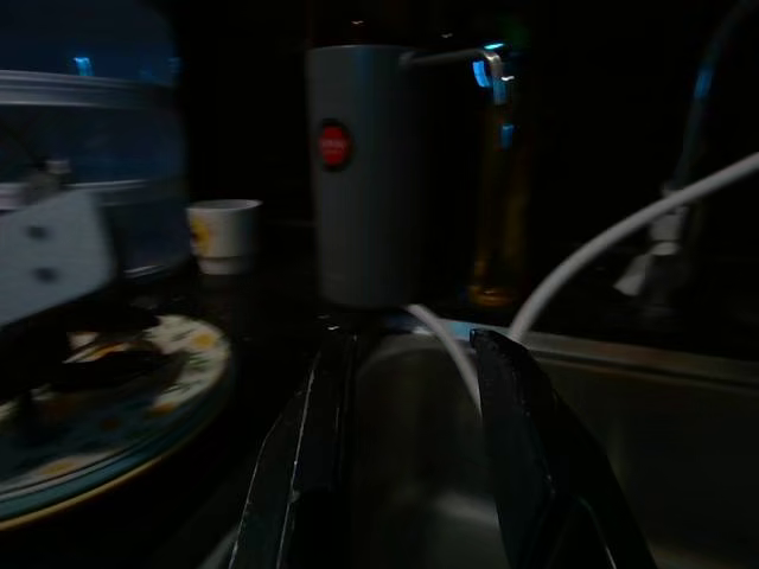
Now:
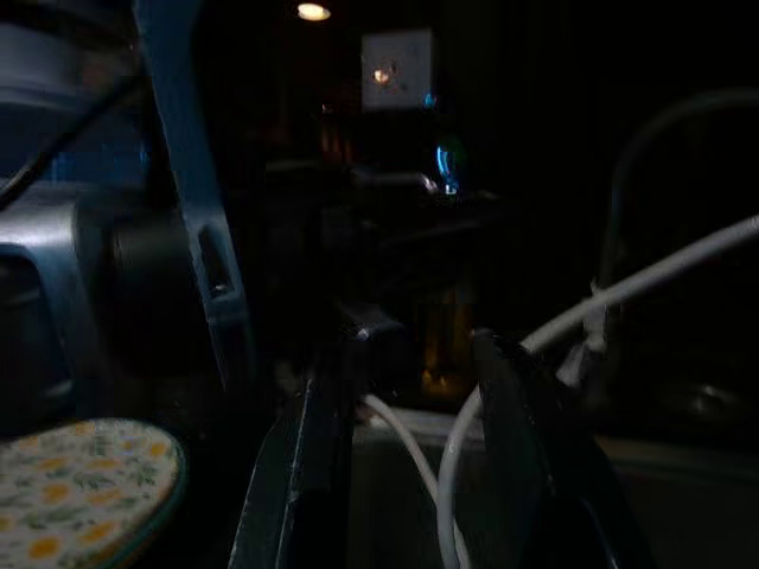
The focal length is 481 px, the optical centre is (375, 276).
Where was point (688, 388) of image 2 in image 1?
out of view
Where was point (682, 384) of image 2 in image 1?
out of view
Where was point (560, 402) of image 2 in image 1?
on the gripper
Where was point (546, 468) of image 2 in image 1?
on the gripper
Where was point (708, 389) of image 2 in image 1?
out of view
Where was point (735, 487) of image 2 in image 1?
out of view
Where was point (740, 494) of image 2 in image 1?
out of view
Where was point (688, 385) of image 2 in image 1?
out of view
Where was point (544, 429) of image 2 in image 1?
on the gripper
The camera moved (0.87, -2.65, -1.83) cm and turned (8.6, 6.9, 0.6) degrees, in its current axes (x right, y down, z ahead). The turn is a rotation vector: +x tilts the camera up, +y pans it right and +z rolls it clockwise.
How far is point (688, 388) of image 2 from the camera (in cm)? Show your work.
In image 1: out of view, so can't triangulate
Estimated depth ≈ 48.7 cm
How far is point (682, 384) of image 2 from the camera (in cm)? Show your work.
In image 1: out of view, so can't triangulate
Estimated depth ≈ 49.2 cm
